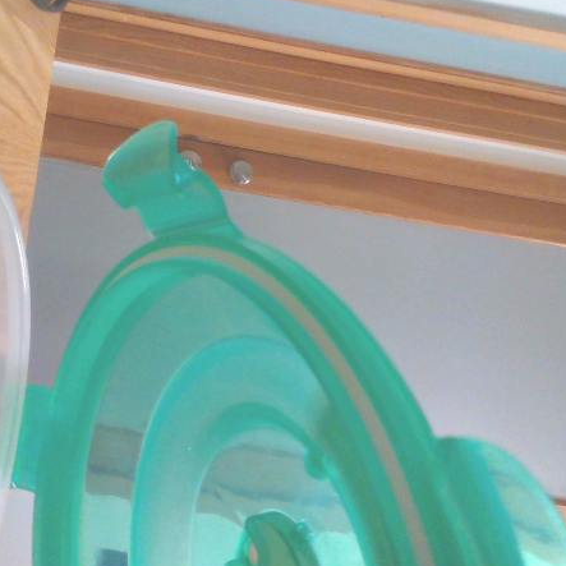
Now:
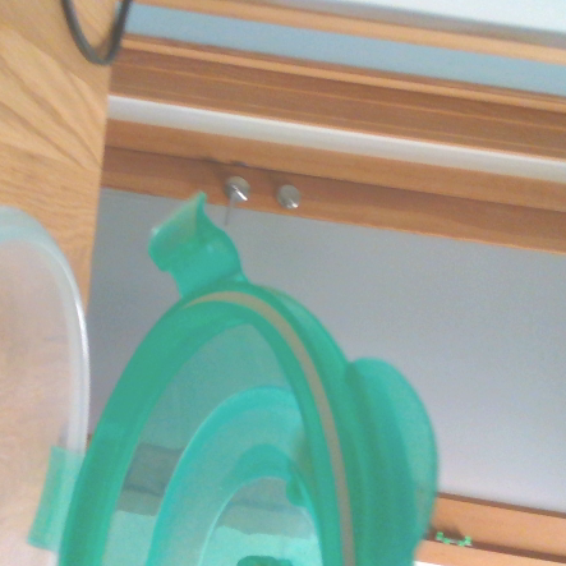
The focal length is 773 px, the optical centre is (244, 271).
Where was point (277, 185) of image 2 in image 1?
[230, 161]
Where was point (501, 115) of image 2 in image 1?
[456, 101]
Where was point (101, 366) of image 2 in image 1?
[42, 339]
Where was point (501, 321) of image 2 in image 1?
[445, 306]
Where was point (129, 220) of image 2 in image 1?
[76, 190]
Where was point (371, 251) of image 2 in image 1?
[321, 232]
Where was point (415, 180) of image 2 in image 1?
[368, 163]
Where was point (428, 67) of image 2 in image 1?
[386, 48]
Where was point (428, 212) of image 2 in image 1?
[379, 196]
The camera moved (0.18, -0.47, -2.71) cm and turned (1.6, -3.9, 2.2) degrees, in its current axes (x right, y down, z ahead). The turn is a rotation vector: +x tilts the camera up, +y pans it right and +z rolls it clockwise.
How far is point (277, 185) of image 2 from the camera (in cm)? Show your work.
Match in image 1: (230, 161)
Lens distortion: small
Without the rotation = (230, 161) rotated by (-1.6, 3.9, -2.2) degrees = (279, 182)
Parallax in y = 182 - 185 = -3 px, too small to triangulate
Depth by eye ≈ 204.0 cm
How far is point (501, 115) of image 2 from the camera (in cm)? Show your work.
Match in image 1: (456, 101)
Lens distortion: small
Without the rotation = (456, 101) rotated by (-1.6, 3.9, -2.2) degrees = (506, 111)
Parallax in x = 506 - 501 = 5 px, too small to triangulate
Depth by eye ≈ 176.1 cm
